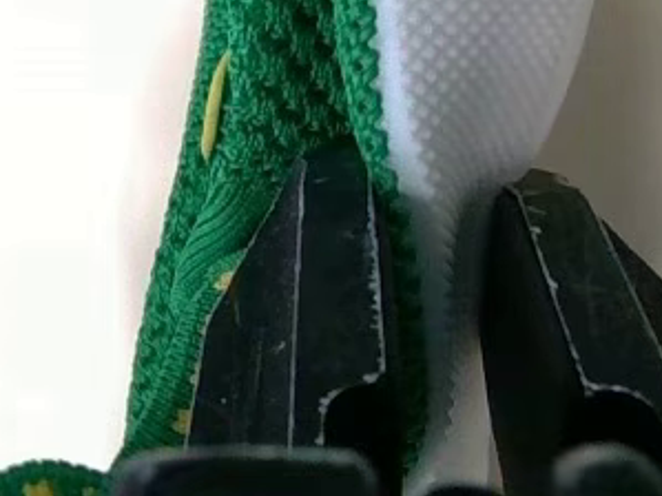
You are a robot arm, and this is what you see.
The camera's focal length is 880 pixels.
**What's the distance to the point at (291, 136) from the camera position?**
9.3 centimeters

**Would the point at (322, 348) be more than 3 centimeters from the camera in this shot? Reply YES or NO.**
YES

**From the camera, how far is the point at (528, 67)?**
7.5 centimeters

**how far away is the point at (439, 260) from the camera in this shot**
8.2 centimeters

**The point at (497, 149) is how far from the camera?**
7.8 centimeters

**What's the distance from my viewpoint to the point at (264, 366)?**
6.5 centimeters

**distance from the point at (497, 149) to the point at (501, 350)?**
1.8 centimeters

